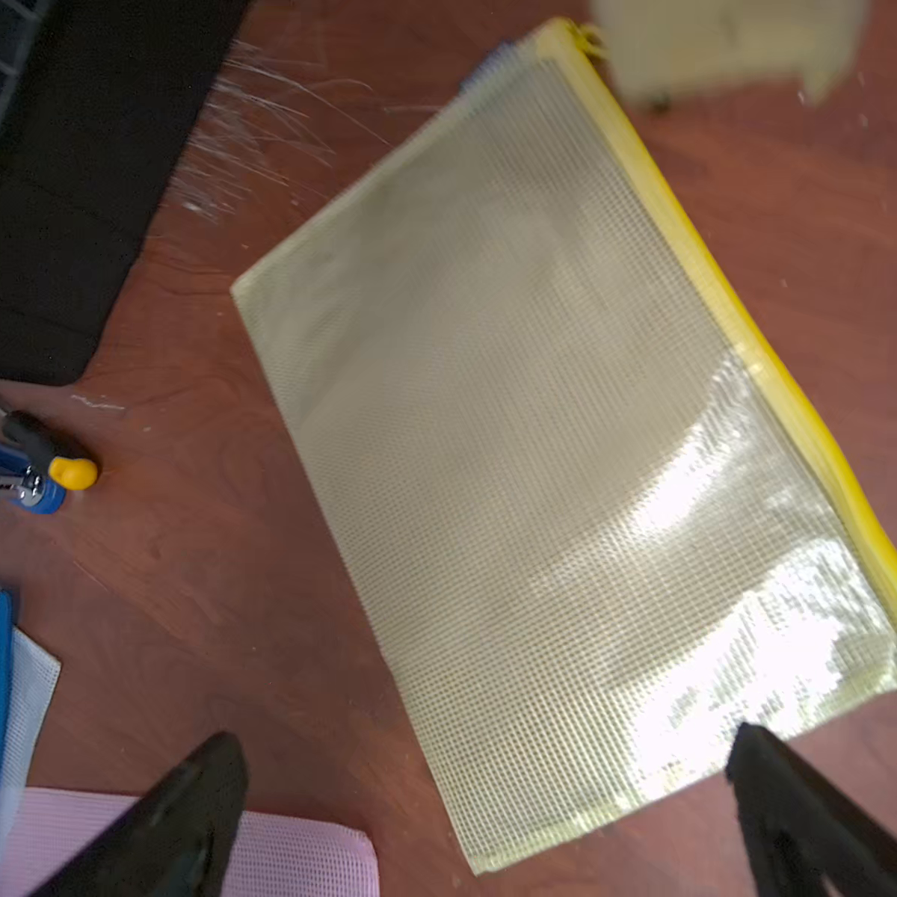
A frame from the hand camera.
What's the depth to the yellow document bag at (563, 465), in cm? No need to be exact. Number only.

26

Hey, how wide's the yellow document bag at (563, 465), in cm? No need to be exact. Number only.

25

